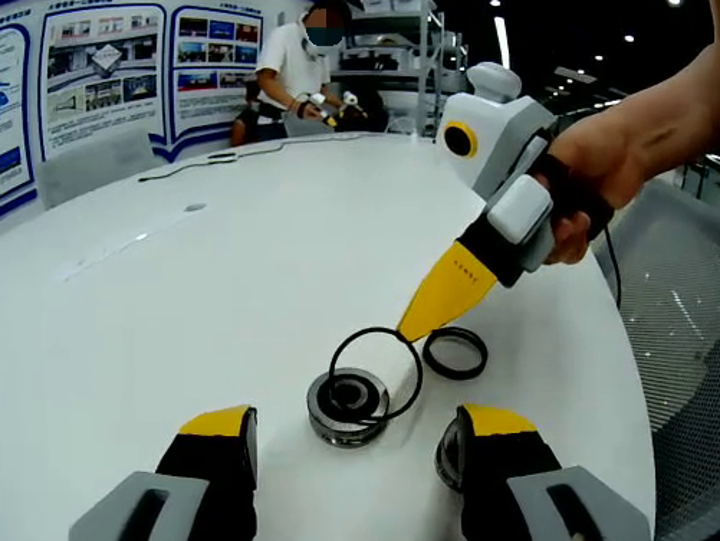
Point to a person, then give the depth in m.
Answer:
(296, 59), 1.230 m

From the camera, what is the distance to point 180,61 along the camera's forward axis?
5.088 ft

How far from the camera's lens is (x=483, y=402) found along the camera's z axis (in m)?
0.16

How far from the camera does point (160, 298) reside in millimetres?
231

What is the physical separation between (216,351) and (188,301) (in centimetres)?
7.3

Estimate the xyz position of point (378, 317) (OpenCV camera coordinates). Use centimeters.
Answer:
(1.4, 3.5, 22.9)

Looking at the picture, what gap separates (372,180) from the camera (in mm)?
601

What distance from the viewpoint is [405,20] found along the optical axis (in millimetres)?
1879

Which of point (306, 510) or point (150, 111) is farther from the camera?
point (150, 111)

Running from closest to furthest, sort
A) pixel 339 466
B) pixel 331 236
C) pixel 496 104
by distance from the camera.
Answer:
pixel 339 466 < pixel 496 104 < pixel 331 236

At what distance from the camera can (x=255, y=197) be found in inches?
19.13

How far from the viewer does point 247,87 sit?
2167mm

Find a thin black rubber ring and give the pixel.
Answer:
[375,373]

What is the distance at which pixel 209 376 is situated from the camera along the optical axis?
0.551 feet

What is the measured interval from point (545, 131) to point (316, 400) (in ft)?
0.67

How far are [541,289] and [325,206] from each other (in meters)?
0.32

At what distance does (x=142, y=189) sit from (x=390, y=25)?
255.2 cm

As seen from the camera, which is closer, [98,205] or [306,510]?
[306,510]

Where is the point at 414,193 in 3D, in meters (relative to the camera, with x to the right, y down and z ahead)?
(0.099, -0.138, 0.531)
